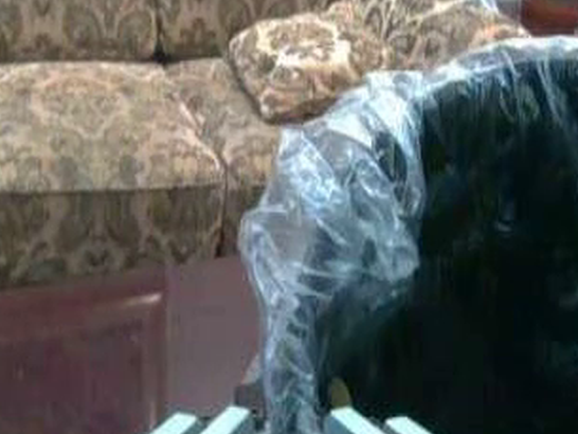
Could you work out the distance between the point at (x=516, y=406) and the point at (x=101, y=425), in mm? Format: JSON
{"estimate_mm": 534}
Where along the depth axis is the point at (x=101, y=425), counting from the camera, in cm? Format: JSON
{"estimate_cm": 69.9}
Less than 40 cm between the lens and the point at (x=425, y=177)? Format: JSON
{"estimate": true}
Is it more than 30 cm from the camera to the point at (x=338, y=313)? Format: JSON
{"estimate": false}
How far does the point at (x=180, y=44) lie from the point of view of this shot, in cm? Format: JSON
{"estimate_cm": 184.7}
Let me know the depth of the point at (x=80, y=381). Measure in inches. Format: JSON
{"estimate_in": 29.3}
